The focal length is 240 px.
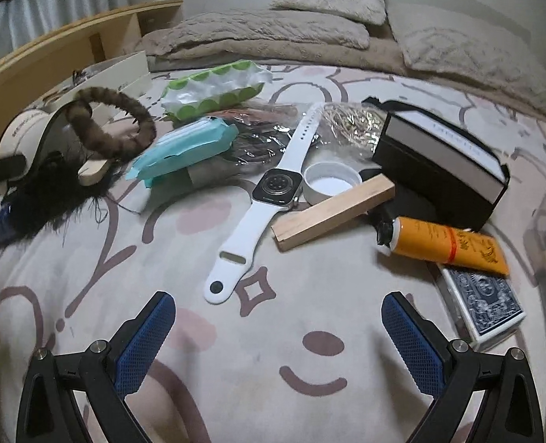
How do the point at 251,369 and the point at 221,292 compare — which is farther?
the point at 221,292

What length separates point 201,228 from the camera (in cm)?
19.3

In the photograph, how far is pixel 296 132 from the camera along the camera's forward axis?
0.25 metres

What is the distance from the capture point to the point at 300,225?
0.17m

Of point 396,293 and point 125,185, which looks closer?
point 396,293

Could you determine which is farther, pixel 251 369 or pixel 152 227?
pixel 152 227

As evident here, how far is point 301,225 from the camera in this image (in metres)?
0.17

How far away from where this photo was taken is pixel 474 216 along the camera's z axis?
0.478 ft

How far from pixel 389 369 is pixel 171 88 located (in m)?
0.33

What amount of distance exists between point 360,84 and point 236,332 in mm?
480

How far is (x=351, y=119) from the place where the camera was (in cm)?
24.1

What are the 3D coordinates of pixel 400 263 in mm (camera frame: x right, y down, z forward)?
(91, 30, 155)

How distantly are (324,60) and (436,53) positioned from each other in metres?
0.33

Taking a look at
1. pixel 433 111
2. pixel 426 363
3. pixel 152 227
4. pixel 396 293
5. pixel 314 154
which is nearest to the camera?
pixel 426 363

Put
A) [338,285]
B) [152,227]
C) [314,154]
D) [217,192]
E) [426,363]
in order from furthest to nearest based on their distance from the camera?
[314,154]
[217,192]
[152,227]
[338,285]
[426,363]

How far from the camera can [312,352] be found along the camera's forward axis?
0.395ft

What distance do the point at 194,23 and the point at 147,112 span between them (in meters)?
0.49

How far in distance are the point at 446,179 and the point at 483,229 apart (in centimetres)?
7.3

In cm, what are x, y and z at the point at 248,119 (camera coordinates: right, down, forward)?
(-2.5, -10.2, 22.7)

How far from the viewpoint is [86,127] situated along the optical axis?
238mm

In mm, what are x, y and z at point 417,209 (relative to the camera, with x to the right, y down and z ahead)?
(113, -10, 166)

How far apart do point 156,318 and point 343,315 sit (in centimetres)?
10.3

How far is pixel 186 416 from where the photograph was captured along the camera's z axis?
0.10 meters
